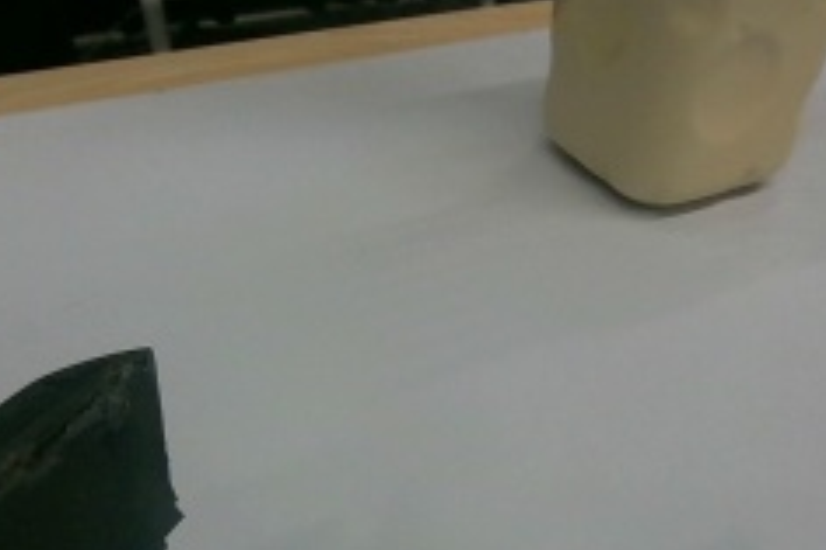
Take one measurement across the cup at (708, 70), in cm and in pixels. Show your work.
True size ~ 9.9 cm
Endpoints: (551, 70), (820, 70)
Size in the image = 820 - 551 = 269 px
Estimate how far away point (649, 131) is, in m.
0.269
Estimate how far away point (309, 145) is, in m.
0.321
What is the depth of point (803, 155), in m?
0.339
